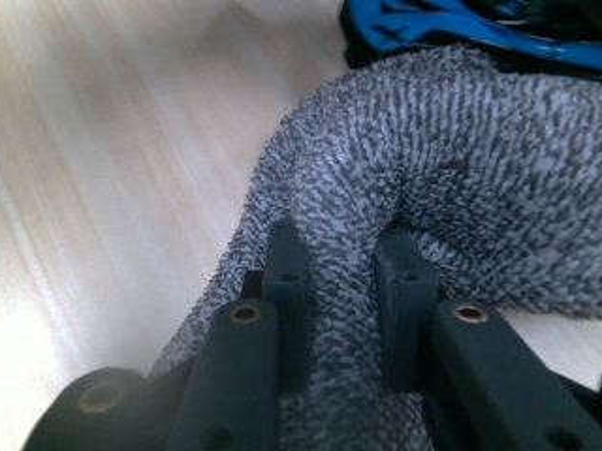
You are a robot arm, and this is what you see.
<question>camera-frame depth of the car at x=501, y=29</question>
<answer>Its depth is about 11 cm.</answer>
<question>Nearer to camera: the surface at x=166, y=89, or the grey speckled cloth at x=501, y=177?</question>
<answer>the grey speckled cloth at x=501, y=177</answer>
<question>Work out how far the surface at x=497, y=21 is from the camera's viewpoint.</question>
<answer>The depth is 11 cm.</answer>
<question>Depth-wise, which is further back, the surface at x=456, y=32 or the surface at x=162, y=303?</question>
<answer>I'd go with the surface at x=162, y=303.</answer>
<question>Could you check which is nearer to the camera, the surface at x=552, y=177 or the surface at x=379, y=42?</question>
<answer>The closer one is the surface at x=552, y=177.</answer>
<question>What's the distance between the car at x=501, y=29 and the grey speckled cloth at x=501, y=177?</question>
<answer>About 5 cm.</answer>
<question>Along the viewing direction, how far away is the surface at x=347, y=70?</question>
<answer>I'd say 14 cm.</answer>
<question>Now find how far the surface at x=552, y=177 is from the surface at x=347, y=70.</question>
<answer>Straight line: 8 cm.</answer>
